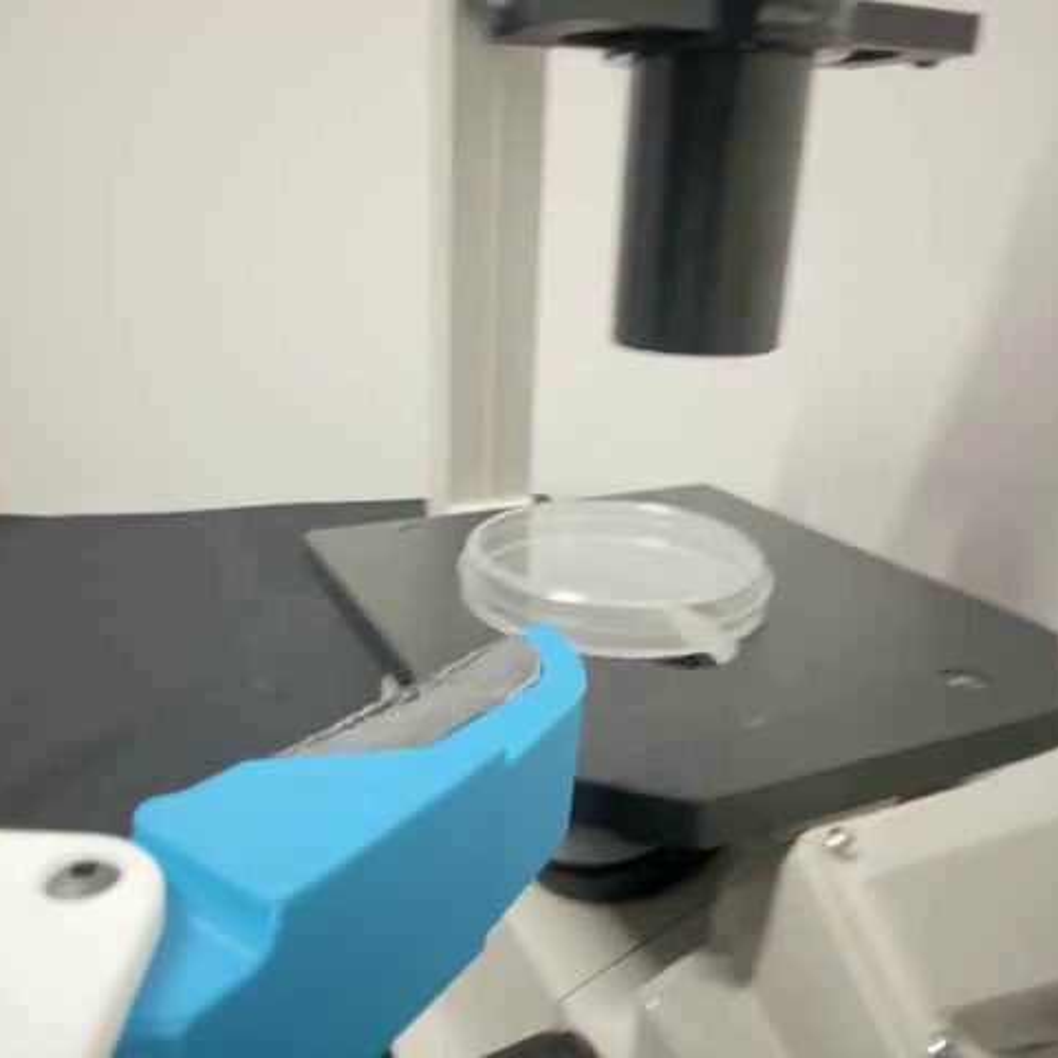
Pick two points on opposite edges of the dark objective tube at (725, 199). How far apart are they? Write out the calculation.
Actual size: about 4.1 cm
Edge pixels: (625, 191), (792, 205)
Size in the image = sqrt((792 - 625)^2 + (205 - 191)^2) = 168 px
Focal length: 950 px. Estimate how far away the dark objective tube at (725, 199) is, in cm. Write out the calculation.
Depth = focal length * actual size / size in the image = 950 * 4.1 / 168 = 23.2 cm
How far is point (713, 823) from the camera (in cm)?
19.4
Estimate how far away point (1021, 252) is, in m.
0.397
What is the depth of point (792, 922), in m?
0.205
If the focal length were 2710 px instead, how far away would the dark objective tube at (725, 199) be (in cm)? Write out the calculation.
Depth = focal length * actual size / size in the image = 2710 * 4.1 / 168 = 66.1 cm
